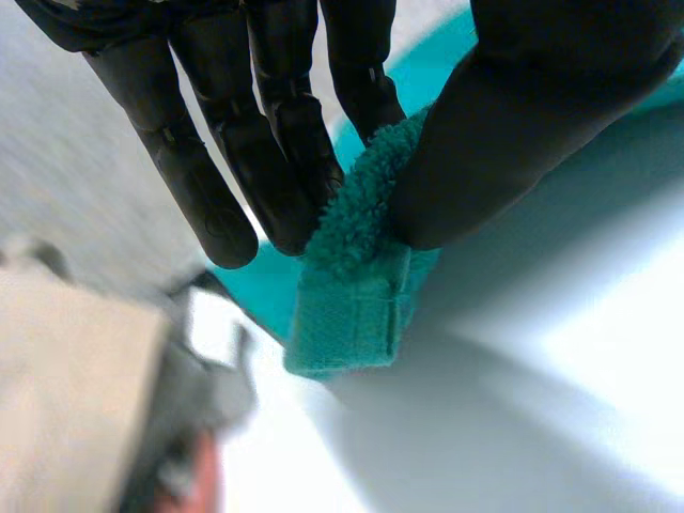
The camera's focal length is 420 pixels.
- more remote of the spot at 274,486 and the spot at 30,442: The spot at 274,486.
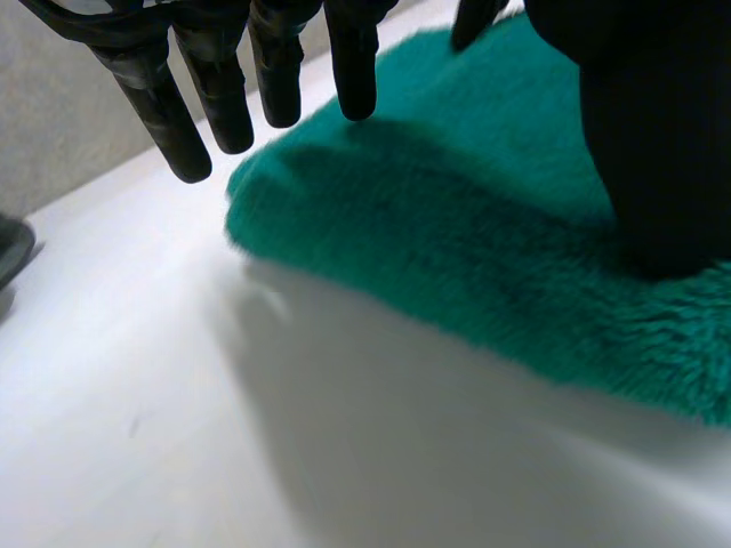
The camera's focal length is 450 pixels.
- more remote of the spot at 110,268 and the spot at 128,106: The spot at 128,106.
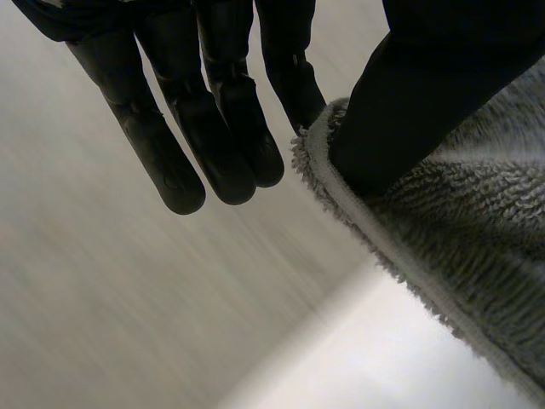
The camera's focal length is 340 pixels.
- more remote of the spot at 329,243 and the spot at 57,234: The spot at 329,243.
